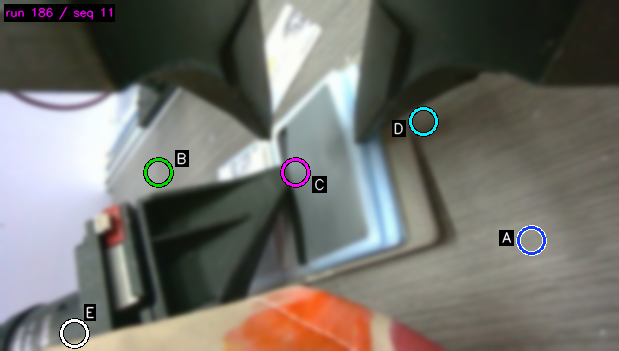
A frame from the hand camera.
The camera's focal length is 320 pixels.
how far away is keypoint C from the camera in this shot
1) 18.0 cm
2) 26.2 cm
1) 18.0 cm

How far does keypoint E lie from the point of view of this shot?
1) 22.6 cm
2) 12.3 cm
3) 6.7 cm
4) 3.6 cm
2) 12.3 cm

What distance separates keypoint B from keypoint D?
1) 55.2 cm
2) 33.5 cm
2) 33.5 cm

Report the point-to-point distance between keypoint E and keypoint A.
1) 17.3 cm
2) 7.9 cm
1) 17.3 cm

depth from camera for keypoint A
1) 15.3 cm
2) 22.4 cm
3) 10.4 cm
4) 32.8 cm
3) 10.4 cm

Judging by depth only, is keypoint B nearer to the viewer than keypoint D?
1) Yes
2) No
2) No

